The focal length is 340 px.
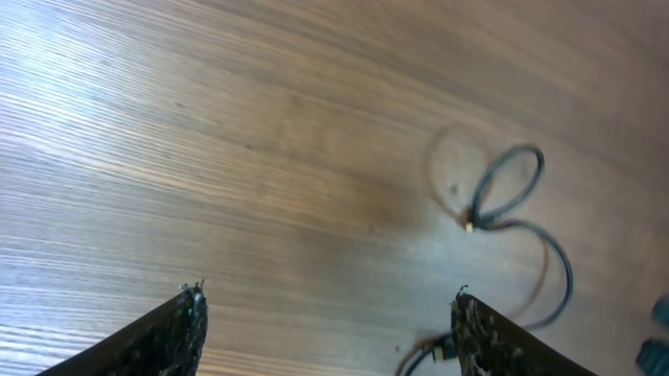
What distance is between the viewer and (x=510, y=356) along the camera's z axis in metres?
0.069

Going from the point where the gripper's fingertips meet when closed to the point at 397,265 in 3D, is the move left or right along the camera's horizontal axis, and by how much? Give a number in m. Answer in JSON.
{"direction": "right", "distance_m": 0.061}

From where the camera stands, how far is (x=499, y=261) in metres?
0.358

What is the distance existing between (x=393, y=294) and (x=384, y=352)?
6.0cm

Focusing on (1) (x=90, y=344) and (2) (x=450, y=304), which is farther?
(2) (x=450, y=304)

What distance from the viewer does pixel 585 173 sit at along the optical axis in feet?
1.240

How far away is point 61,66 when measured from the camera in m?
0.230

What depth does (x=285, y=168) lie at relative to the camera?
28.2 centimetres

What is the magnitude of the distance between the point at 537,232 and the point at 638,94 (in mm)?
202

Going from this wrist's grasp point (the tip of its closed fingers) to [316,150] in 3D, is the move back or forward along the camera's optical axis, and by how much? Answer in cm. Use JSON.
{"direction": "forward", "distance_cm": 19.2}

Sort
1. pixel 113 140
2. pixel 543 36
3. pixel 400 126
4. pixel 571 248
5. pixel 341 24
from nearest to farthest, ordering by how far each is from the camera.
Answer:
pixel 113 140 → pixel 341 24 → pixel 400 126 → pixel 543 36 → pixel 571 248

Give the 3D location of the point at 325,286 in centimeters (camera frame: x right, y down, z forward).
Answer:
(-0.9, 8.8, 30.5)

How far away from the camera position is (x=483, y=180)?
0.339 metres

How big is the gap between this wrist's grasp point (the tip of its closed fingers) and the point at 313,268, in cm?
20.8

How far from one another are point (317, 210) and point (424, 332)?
0.173 m

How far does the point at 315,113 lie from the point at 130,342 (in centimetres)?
24.0

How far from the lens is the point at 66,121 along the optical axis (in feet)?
0.769

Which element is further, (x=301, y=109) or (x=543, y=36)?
(x=543, y=36)

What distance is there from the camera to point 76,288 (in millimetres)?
249

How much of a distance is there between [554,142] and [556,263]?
0.452 feet

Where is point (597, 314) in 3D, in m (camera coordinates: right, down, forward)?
(0.323, 0.155, 0.413)

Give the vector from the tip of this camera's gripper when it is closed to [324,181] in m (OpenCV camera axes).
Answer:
(-0.008, -0.040, 0.197)

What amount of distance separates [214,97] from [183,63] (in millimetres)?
32

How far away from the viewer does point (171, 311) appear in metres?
0.077

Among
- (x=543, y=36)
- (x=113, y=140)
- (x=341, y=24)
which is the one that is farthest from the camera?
(x=543, y=36)

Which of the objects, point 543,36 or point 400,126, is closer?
point 400,126

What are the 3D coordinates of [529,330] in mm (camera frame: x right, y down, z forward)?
(222, 162, 384)
